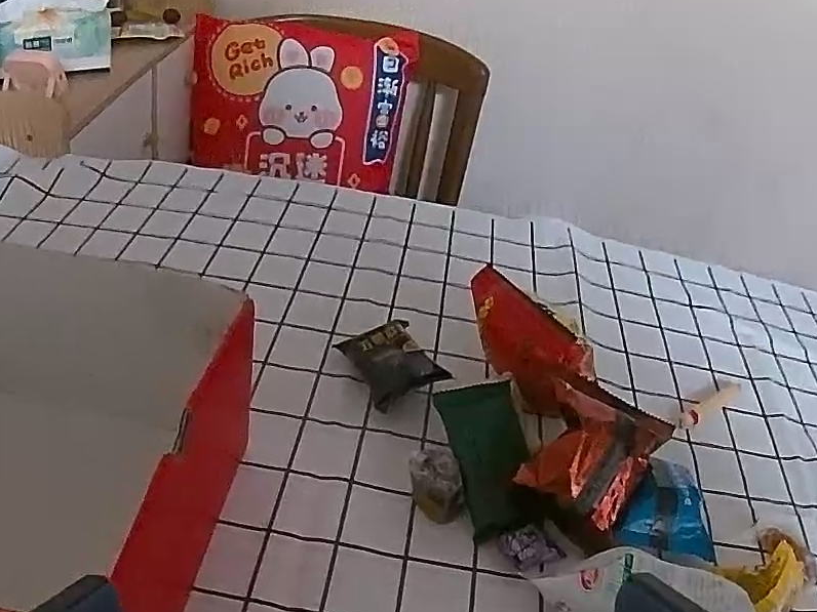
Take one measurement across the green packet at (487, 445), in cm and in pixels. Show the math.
True span ≈ 8.6 cm
Edge pixels: (470, 386), (513, 529)
Apparent span = √((513 − 470)² + (529 − 386)²) = 149 px
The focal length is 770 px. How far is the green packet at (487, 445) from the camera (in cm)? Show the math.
Distance = focal length × true span ÷ apparent span = 770 × 8.6 ÷ 149 = 44.4 cm
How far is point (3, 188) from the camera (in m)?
0.649
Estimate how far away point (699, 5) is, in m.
1.083
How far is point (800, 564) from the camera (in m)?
0.383
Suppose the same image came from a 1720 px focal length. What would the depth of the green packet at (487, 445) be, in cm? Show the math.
Distance = focal length × true span ÷ apparent span = 1720 × 8.6 ÷ 149 = 99.3 cm
